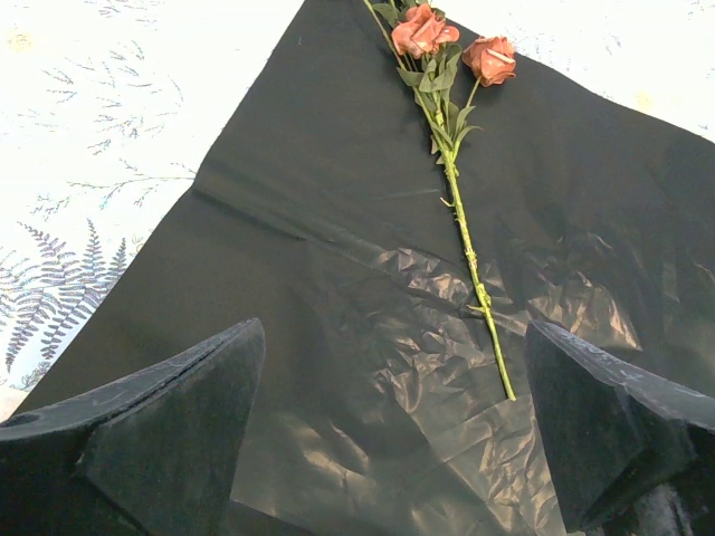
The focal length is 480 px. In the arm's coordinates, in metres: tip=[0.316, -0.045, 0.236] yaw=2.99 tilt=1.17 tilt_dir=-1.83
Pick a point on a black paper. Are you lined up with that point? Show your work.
Black paper: pixel (629, 226)
Where the gripper would land if lowered straight down: (320, 380)
Error right in the image ≈ 0.284 m
Error up in the image ≈ 0.150 m
Image right, in the arm's axes = (cos(yaw), sin(yaw)) = (cos(2.99), sin(2.99)) = (-0.989, 0.151)
Image up, in the arm's axes = (-sin(yaw), cos(yaw)) = (-0.151, -0.989)
Move = error right · image right + error up · image up = 0.284 · (-0.989, 0.151) + 0.150 · (-0.151, -0.989) = (-0.304, -0.105) m
Target = tip + move = (0.316, -0.045) + (-0.304, -0.105) = (0.012, -0.150) m
Distance to move = √((-0.304)² + (-0.105)²) = 0.322 m
Lined up (within 0.02 m)? 0.322 ≥ 0.02, so no
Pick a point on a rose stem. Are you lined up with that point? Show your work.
Rose stem: pixel (451, 172)
Where the gripper would land if lowered straight down: (320, 380)
Error right in the image ≈ 0.101 m
Error up in the image ≈ 0.177 m
Image right, in the arm's axes = (cos(yaw), sin(yaw)) = (cos(2.99), sin(2.99)) = (-0.989, 0.151)
Image up, in the arm's axes = (-sin(yaw), cos(yaw)) = (-0.151, -0.989)
Move = error right · image right + error up · image up = 0.101 · (-0.989, 0.151) + 0.177 · (-0.151, -0.989) = (-0.127, -0.160) m
Target = tip + move = (0.316, -0.045) + (-0.127, -0.160) = (0.189, -0.205) m
Distance to move = √((-0.127)² + (-0.160)²) = 0.204 m
Lined up (within 0.02 m)? 0.204 ≥ 0.02, so no
